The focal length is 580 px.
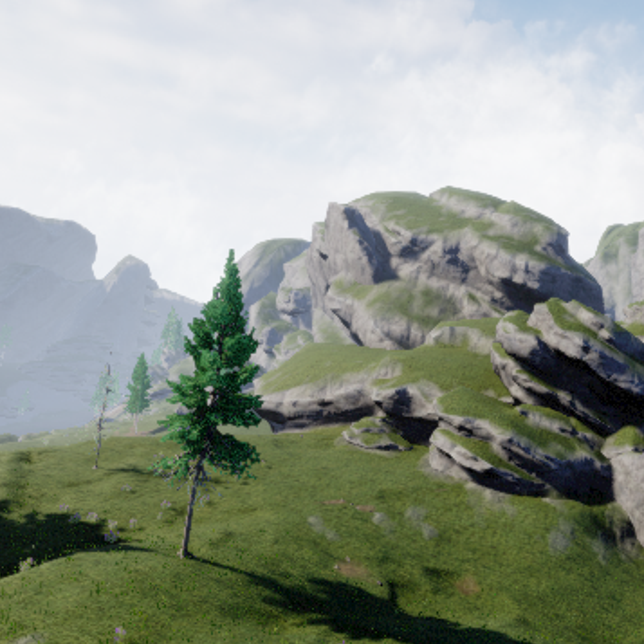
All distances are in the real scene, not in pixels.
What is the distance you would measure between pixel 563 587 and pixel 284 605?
1847 centimetres

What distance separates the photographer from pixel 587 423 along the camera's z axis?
160 ft

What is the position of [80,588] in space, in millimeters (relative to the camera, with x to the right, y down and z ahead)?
(-9659, 11069, 26866)

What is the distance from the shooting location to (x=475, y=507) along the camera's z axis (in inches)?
1679

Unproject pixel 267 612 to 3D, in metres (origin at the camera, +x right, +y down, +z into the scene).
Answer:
(-2.14, 13.31, 28.16)

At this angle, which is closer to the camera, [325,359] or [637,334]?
[637,334]

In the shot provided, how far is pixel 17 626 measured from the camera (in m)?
24.0

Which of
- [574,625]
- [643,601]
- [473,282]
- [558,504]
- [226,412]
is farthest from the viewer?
[473,282]

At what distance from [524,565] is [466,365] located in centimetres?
2482

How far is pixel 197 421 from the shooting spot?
30503 millimetres

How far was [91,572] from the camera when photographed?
2845 centimetres

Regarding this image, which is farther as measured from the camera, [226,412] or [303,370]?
[303,370]

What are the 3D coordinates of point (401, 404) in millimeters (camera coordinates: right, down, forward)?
(8179, 8148, 56431)

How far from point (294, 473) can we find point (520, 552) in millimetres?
17669

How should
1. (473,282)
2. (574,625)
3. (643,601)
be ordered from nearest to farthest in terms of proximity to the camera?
(574,625), (643,601), (473,282)

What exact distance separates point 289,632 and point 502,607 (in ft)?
44.3

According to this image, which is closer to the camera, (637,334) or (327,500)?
(327,500)

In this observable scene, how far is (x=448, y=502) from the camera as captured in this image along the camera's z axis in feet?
142

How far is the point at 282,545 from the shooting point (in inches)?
1365

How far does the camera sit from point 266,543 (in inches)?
1363

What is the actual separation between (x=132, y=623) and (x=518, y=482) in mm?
30040

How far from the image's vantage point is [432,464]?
49.4m

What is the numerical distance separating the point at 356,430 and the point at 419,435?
6.46 m
